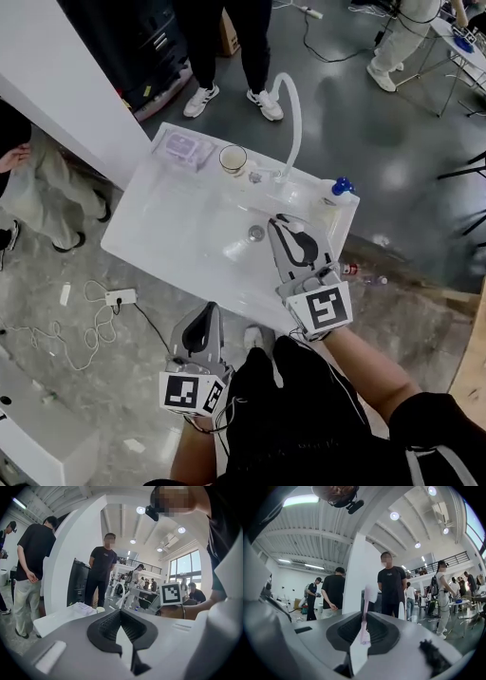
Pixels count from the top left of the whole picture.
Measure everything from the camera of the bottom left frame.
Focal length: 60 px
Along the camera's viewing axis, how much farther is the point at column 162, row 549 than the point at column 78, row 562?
3.80 m

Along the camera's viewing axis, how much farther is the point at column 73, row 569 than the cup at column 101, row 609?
0.39 m

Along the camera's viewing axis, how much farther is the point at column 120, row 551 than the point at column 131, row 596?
4.61 m

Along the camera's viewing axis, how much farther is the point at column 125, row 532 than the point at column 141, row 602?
4.67 m

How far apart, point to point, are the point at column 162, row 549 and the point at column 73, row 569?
7.10 m

